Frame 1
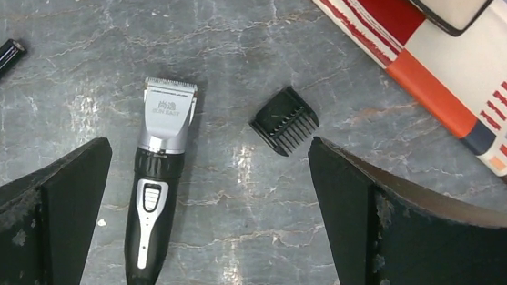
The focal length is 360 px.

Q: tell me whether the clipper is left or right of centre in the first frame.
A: Left
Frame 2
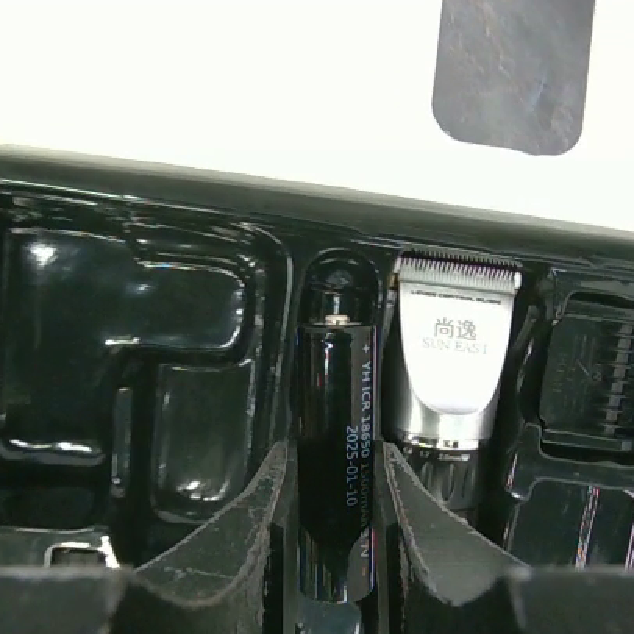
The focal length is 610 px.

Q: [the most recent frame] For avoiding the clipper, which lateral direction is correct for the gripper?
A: Left
